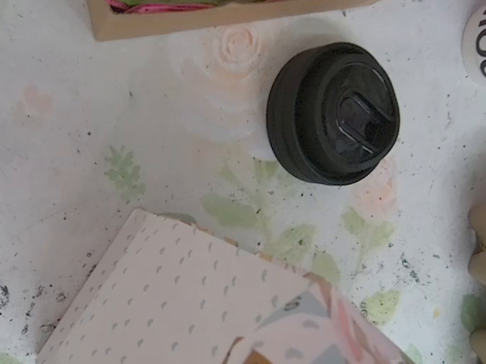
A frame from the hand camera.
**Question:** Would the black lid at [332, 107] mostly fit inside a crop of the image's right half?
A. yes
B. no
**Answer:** A. yes

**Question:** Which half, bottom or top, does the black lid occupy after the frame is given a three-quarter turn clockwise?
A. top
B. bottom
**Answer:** A. top

